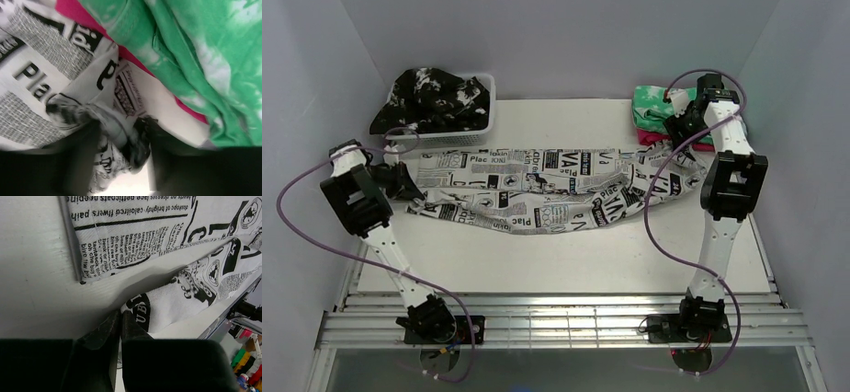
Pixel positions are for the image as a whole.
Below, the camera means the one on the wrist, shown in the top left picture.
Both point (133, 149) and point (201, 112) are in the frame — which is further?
point (201, 112)

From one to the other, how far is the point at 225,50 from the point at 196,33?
4.0 cm

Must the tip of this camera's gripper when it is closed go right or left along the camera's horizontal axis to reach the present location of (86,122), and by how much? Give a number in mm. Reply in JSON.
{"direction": "left", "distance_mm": 27}

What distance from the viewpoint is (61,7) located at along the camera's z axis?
0.124m

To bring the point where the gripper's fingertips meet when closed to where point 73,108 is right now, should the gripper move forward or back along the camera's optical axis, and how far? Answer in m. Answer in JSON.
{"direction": "back", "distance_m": 0.020}

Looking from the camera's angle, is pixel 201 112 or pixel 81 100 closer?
pixel 81 100

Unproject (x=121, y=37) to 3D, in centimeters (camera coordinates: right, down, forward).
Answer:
(-0.6, -4.2, 10.5)

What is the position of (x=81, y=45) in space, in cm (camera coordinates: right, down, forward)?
(-4.4, -4.9, 14.1)

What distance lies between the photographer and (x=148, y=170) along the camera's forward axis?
29.0cm

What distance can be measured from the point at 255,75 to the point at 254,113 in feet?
0.118

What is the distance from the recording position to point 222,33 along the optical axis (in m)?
0.124

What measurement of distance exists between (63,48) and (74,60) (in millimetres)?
14

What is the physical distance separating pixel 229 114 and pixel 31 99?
189 mm

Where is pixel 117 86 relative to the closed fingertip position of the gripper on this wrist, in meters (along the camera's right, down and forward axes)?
(-0.011, -0.034, 0.056)

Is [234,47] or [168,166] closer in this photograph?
[168,166]

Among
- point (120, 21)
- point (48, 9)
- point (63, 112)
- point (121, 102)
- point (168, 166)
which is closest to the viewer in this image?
point (168, 166)

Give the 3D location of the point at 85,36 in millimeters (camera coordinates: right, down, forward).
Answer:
(-41, -56, 140)

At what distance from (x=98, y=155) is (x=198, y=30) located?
0.393ft

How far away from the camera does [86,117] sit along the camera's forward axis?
0.420 feet

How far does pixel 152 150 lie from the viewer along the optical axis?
11.9 centimetres

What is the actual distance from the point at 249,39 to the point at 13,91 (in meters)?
0.212

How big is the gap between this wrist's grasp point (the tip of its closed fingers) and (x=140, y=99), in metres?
0.075

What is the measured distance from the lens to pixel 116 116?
136mm

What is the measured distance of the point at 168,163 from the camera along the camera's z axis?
2.77 inches

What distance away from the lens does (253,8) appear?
12.9cm

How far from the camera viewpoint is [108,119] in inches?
5.20

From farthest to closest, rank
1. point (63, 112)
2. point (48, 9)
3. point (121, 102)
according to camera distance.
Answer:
point (121, 102), point (48, 9), point (63, 112)
